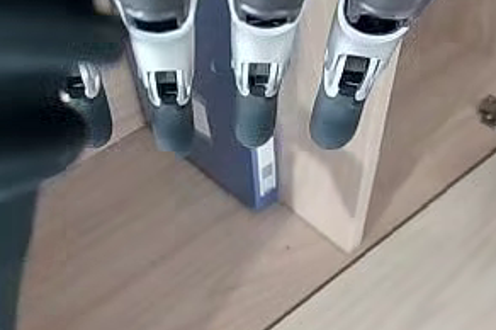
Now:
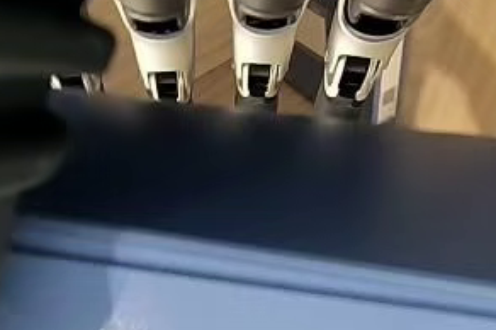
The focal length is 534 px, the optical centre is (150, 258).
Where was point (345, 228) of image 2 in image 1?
moved
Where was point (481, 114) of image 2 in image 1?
[344, 189]
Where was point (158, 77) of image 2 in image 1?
on the gripper
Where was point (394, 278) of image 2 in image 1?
moved
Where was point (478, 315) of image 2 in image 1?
moved
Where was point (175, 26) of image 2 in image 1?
on the gripper
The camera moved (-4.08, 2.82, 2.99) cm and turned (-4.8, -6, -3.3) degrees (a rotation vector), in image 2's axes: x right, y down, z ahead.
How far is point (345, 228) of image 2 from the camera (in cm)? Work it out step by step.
Match in image 1: it moved, so can't triangulate
Depth by eye ≈ 7.6 cm
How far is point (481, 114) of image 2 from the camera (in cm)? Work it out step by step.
Match in image 1: (344, 189)
Lens distortion: small
With the camera's turn undone = (344, 189) rotated by (4.8, 6, 3.3) degrees = (419, 152)
Shift in x = 419 - 481 = -62 px
Pixels from centre = 419 - 150 = 269 px
Depth = (focal length × move right - pixels from centre × move ahead) / shift = (534 × (-4.08) - 269 × 2.99) / (-62) = (-2178.72 - 804.31) / (-62) = -2983.03 / (-62) = 48.1 cm
